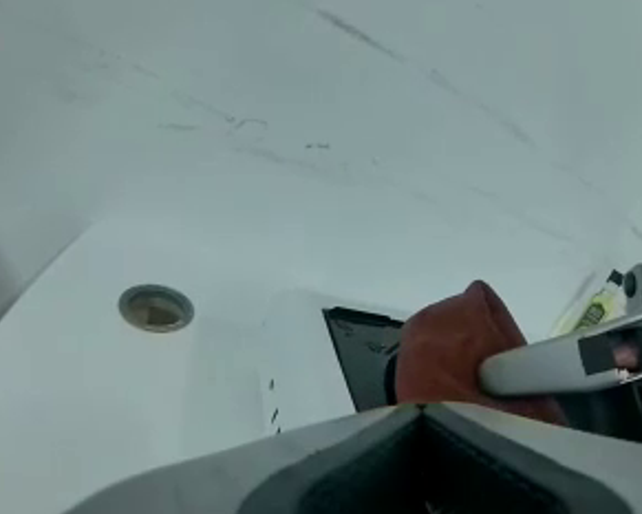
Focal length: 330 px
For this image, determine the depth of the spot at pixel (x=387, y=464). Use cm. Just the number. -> 8.1
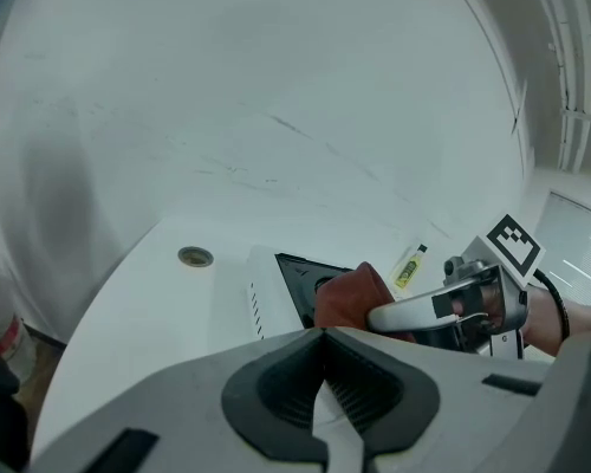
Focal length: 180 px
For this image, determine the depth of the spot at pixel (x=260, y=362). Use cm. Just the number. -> 6.2
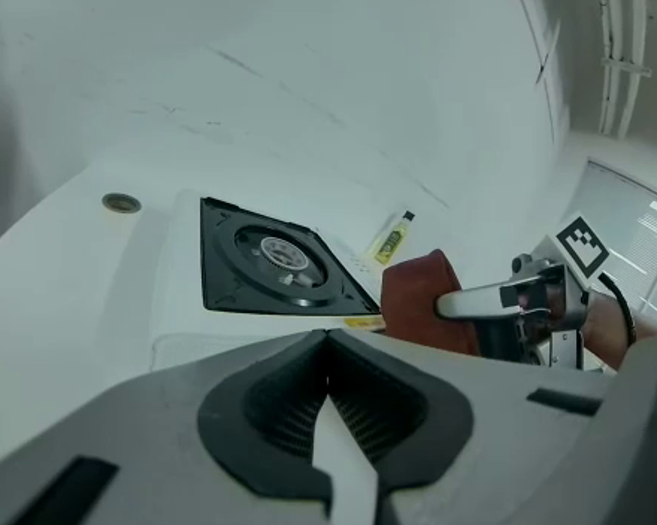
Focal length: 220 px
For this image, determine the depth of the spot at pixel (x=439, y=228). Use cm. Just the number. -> 99.4
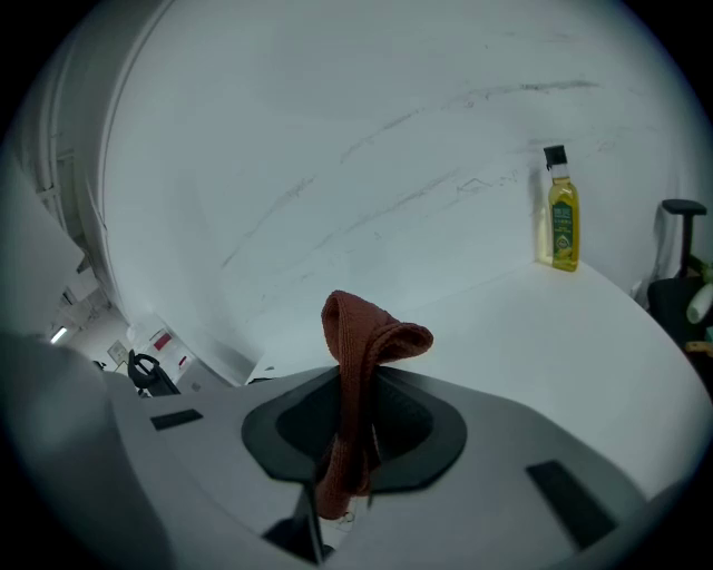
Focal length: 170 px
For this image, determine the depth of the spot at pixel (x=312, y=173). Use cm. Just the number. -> 24.2
